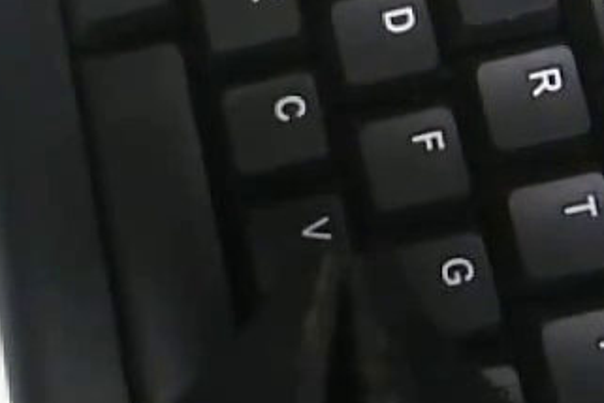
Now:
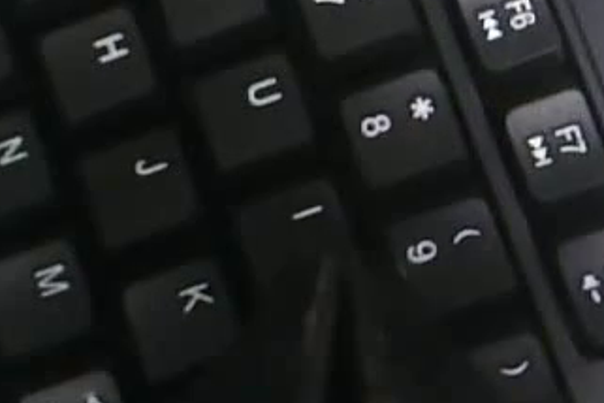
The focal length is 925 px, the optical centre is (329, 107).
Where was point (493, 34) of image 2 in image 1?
out of view
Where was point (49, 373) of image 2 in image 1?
out of view
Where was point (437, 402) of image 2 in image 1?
on the gripper
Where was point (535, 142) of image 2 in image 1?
out of view
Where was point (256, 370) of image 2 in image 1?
on the gripper
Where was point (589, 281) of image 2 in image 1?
out of view
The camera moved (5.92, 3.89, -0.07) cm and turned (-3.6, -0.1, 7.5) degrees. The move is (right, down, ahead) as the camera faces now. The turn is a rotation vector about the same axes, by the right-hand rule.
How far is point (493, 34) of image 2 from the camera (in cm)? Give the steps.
Match in image 1: out of view, so can't triangulate
Depth by eye: about 12.8 cm
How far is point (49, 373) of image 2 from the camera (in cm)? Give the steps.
Match in image 1: out of view, so can't triangulate
Depth by eye: about 13.3 cm
